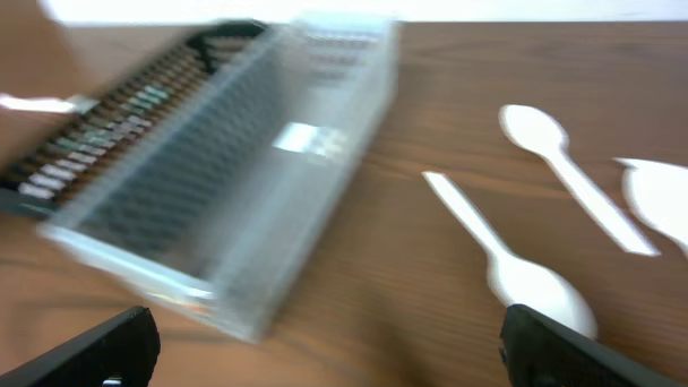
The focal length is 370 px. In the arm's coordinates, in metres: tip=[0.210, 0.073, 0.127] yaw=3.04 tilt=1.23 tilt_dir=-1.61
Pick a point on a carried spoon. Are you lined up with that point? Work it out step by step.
Carried spoon: at (654, 180)
Where the gripper would land if lowered straight down: below the picture
Error right in the picture ~ 0.236 m
Error up in the picture ~ 0.172 m
Picture right, in the arm's axes = (cos(yaw), sin(yaw)) = (cos(3.04), sin(3.04)) = (-0.995, 0.101)
Picture up, in the arm's axes = (-sin(yaw), cos(yaw)) = (-0.101, -0.995)
Move = error right * picture right + error up * picture up = 0.236 * (-0.995, 0.101) + 0.172 * (-0.101, -0.995) = (-0.252, -0.147) m
New position = tip + move = (0.210, 0.073) + (-0.252, -0.147) = (-0.042, -0.074) m
Length of the move = sqrt((-0.252)**2 + (-0.147)**2) = 0.292 m
Lined up (within 0.02 m)? 0.292 >= 0.02, so no
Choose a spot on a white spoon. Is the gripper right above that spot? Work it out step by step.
White spoon: at (533, 130)
Where the gripper would land if lowered straight down: below the picture
Error right in the picture ~ 0.175 m
Error up in the picture ~ 0.250 m
Picture right, in the arm's axes = (cos(yaw), sin(yaw)) = (cos(3.04), sin(3.04)) = (-0.995, 0.101)
Picture up, in the arm's axes = (-sin(yaw), cos(yaw)) = (-0.101, -0.995)
Move = error right * picture right + error up * picture up = 0.175 * (-0.995, 0.101) + 0.250 * (-0.101, -0.995) = (-0.199, -0.231) m
New position = tip + move = (0.210, 0.073) + (-0.199, -0.231) = (0.011, -0.158) m
Length of the move = sqrt((-0.199)**2 + (-0.231)**2) = 0.305 m
Lined up (within 0.02 m)? 0.305 >= 0.02, so no
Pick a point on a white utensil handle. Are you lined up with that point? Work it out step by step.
White utensil handle: at (611, 220)
Where the gripper would land if lowered straight down: below the picture
Error right in the picture ~ 0.188 m
Error up in the picture ~ 0.139 m
Picture right, in the arm's axes = (cos(yaw), sin(yaw)) = (cos(3.04), sin(3.04)) = (-0.995, 0.101)
Picture up, in the arm's axes = (-sin(yaw), cos(yaw)) = (-0.101, -0.995)
Move = error right * picture right + error up * picture up = 0.188 * (-0.995, 0.101) + 0.139 * (-0.101, -0.995) = (-0.201, -0.119) m
New position = tip + move = (0.210, 0.073) + (-0.201, -0.119) = (0.009, -0.046) m
Length of the move = sqrt((-0.201)**2 + (-0.119)**2) = 0.234 m
Lined up (within 0.02 m)? 0.234 >= 0.02, so no
